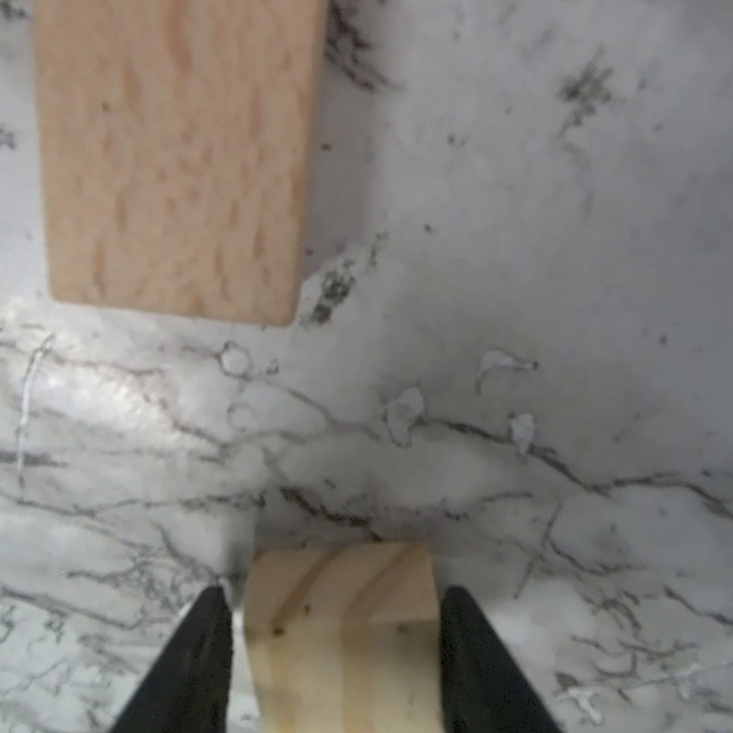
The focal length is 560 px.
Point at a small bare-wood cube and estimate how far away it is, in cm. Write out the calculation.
Position in the image: (340, 611)
Opposite edges: (250, 659), (438, 650)
Span in pixels = √((438 − 250)² + (659 − 650)²) = 188 px
True span ≈ 2.8 cm
Depth = focal length × true span / span in pixels = 560 × 2.8 / 188 = 8.3 cm
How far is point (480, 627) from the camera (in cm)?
8.1
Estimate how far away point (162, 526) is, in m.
0.095
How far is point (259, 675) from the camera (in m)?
0.085
